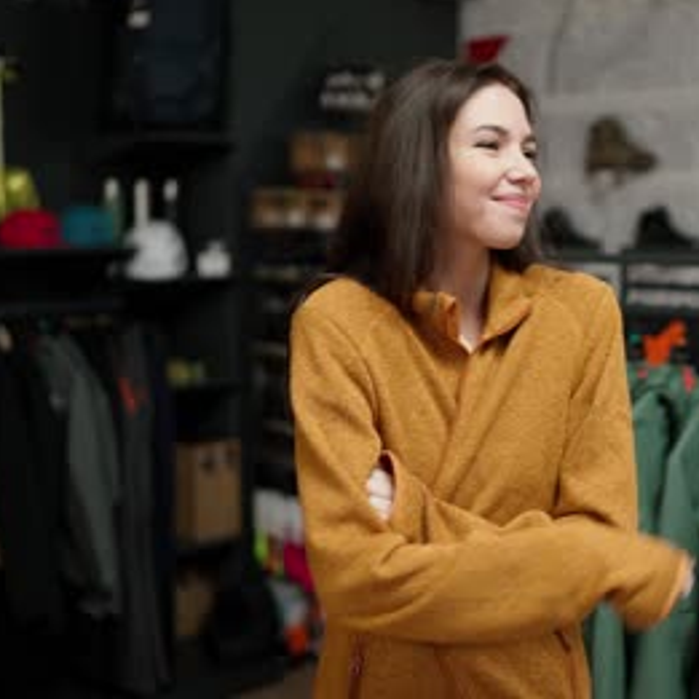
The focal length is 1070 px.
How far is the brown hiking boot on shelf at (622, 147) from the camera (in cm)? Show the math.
Endpoints: (584, 158), (657, 158)
Physical size ≈ 29.2 cm
Size in pixels = 657 - 584 = 73 px
Distance from the camera = focal length · physical size / size in pixels = 1070 · 29.2 / 73 = 428.0 cm
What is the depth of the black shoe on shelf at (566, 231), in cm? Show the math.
Endpoints: (548, 209), (594, 251)
Physical size ≈ 26.1 cm
Size in pixels = √((594 - 548)² + (251 - 209)²) = 62 px
Distance from the camera = focal length · physical size / size in pixels = 1070 · 26.1 / 62 = 450.4 cm
